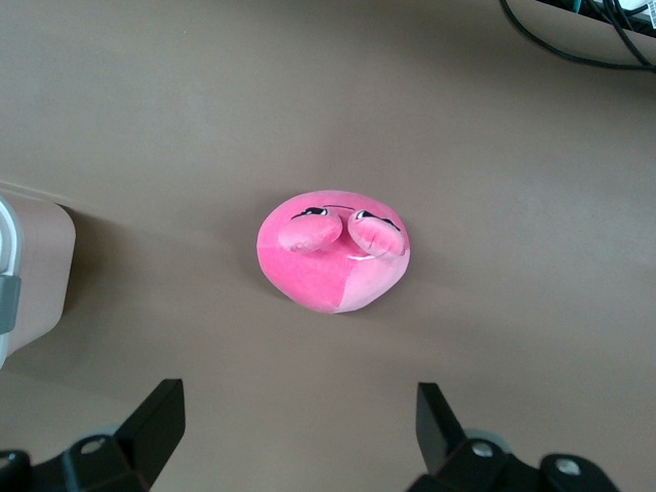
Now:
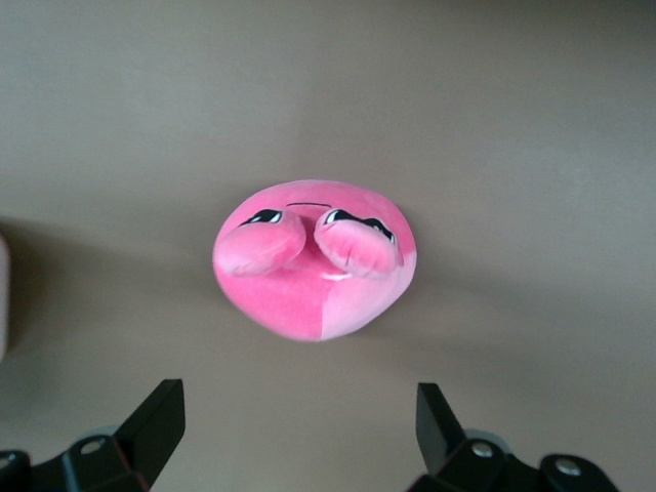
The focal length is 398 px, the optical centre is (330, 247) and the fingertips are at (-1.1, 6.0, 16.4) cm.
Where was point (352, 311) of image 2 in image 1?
[365, 285]
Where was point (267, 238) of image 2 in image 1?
[320, 224]
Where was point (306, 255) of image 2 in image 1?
[339, 241]
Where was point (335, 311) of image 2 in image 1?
[354, 284]
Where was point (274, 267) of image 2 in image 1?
[319, 246]
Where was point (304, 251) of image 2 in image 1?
[339, 238]
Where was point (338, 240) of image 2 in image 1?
[366, 230]
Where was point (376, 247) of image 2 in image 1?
[392, 236]
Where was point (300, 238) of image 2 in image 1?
[340, 227]
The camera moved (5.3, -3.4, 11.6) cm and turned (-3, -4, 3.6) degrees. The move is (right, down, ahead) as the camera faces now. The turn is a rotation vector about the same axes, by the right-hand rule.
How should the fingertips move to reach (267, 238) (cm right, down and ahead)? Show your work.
Match in image 1: (320, 224)
Lens distortion: small
With the camera's turn undone = (320, 224) rotated by (3, 4, -3.6) degrees = (346, 203)
Disparity in x = 346 - 267 = 79 px
Pixels from centre = 346 - 330 = 16 px
Depth = (focal length * move right - pixels from centre * move ahead) / disparity = (398 * 5.3 - 16 * 11.6) / 79 = (2109.4 - 185.6) / 79 = 1923.8 / 79 = 24.4 cm
Right of the camera = (x - centre x) * depth / focal length = (267 - 330) * 24.4 / 398 = -3.9 cm
Down from the camera = (y - centre y) * depth / focal length = (238 - 247) * 24.4 / 398 = -0.6 cm
From the fingertips = (right, down, depth) - fingertips = (-3.9, -0.6, 24.4) - (-1.1, 6.0, 16.4) = (-2.8, -6.6, 8.0) cm
Between the fingers? no
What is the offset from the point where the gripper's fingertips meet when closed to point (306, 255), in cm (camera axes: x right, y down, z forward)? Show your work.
Match in image 1: (339, 241)
Lens distortion: small
With the camera's turn undone = (339, 241) rotated by (3, 4, -3.6) degrees = (366, 219)
Disparity in x = 366 - 306 = 60 px
Pixels from centre = 366 - 330 = 36 px
Depth = (focal length * move right - pixels from centre * move ahead) / disparity = (398 * 5.3 - 36 * 11.6) / 60 = (2109.4 - 417.6) / 60 = 1691.8 / 60 = 28.2 cm
Right of the camera = (x - centre x) * depth / focal length = (306 - 330) * 28.2 / 398 = -1.7 cm
Down from the camera = (y - centre y) * depth / focal length = (255 - 247) * 28.2 / 398 = 0.6 cm
From the fingertips = (right, down, depth) - fingertips = (-1.7, 0.6, 28.2) - (-1.1, 6.0, 16.4) = (-0.6, -5.4, 11.8) cm
Between the fingers? no
